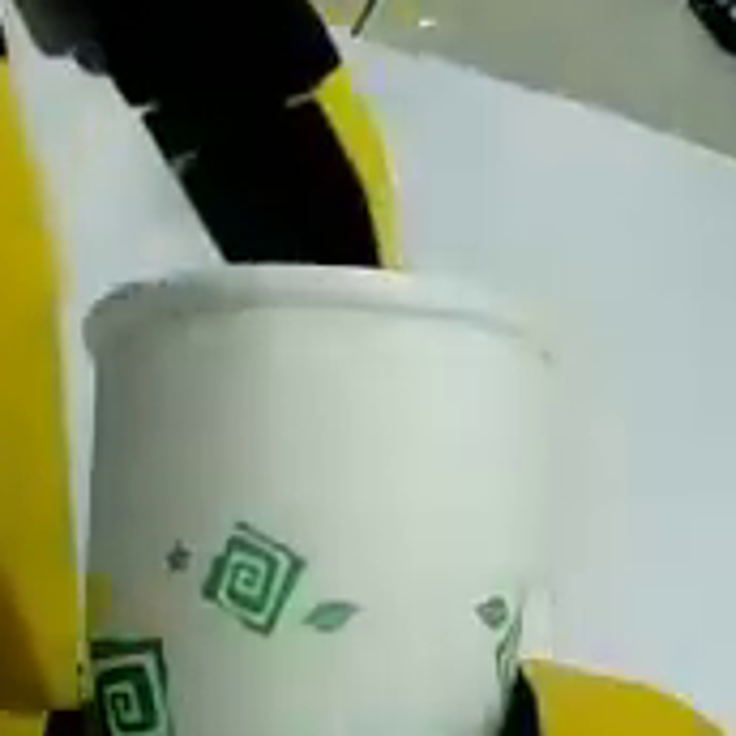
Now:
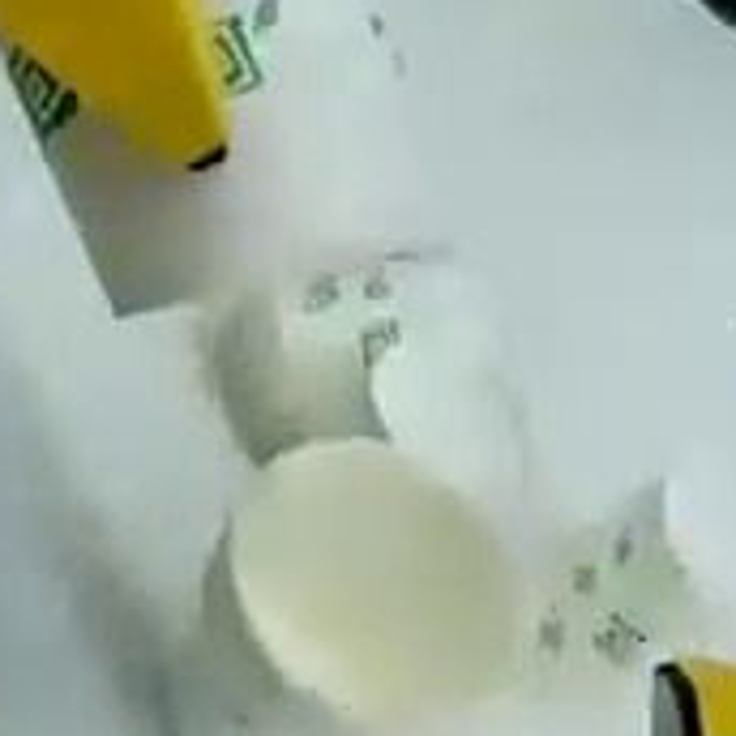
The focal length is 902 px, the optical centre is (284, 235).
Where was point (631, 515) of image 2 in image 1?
out of view
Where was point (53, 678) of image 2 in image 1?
out of view
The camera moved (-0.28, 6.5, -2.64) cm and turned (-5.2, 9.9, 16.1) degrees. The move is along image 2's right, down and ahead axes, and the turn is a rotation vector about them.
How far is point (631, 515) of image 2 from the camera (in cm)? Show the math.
Same point in image 1: out of view, so can't triangulate
Depth by eye ≈ 27.1 cm
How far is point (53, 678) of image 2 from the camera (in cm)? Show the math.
Same point in image 1: out of view, so can't triangulate
Depth by eye ≈ 23.3 cm
